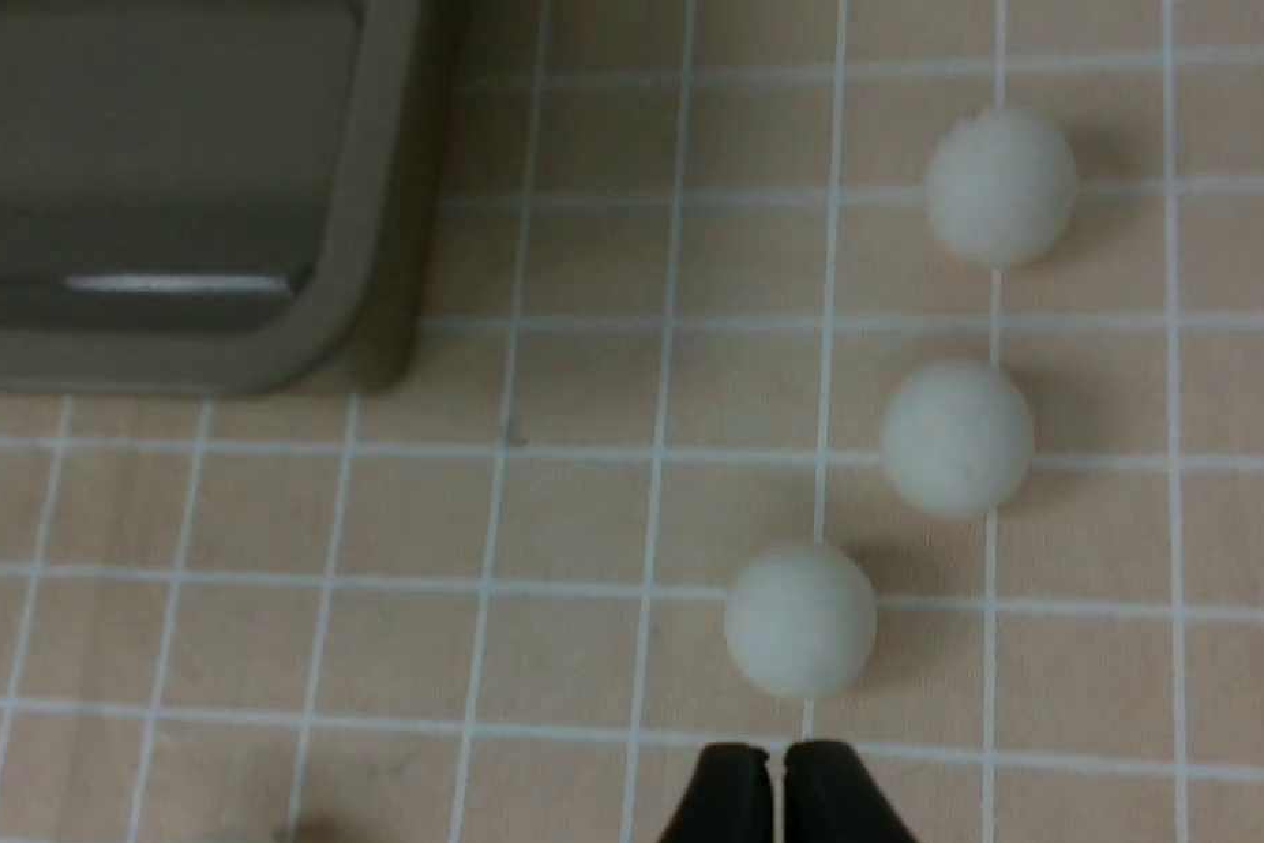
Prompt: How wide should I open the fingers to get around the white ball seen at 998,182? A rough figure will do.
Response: Approx. 4 cm

